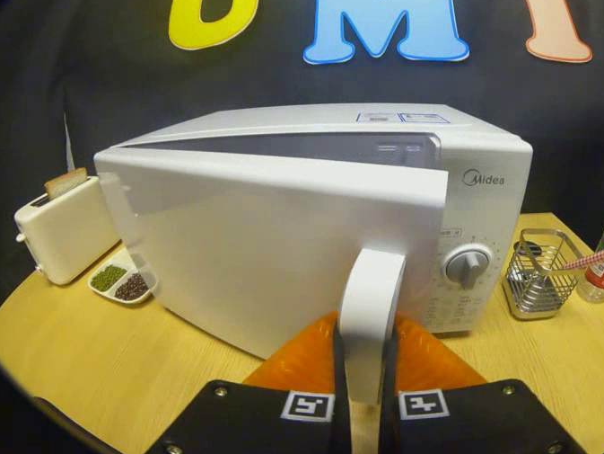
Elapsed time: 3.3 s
Operator: Does the microwave door at [258, 243] sit beyond the 100 mm mark from the camera? (Y/N)
Robot: Y
Operator: Do you think the spot at [229, 23] or the spot at [520, 272] is closer to the camera? Tell me briefly.
Robot: The closer one is the spot at [520, 272].
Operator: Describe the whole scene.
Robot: A white Midea microwave with its door ajar sits on a light wooden table, with a gripper at the door handle. To its left are a white toaster with a slice of bread and a small divided dish holding green and dark reddish bits, and to its right is a metal wire basket. Colorful letter shapes hang on the dark backdrop behind.
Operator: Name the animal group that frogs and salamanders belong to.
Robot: Frogs and salamanders are amphibians.
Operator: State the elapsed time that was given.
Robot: 3.3 s
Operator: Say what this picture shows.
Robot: A gripper with orange fingers is at the handle of a white microwave's partly open door, on a wooden table.
